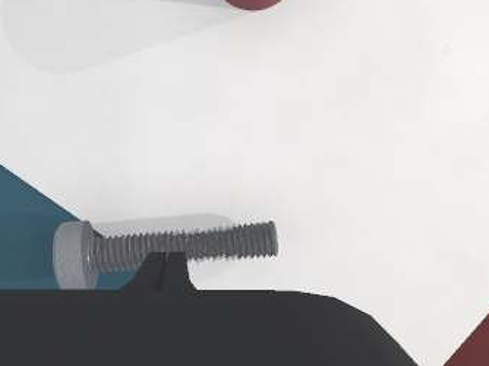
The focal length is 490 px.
For alignment with the bolt, what lateral step should the arm take? -> Maybe 24 millimeters to the left.
Across and up/down, how far is point column 88, row 47 from where the TCP is pointing? -> Shift it 48 millimeters to the left and 88 millimeters up.
From the end effector's own viewpoint, up or down to point at point column 363, row 280? -> Move the hand down.
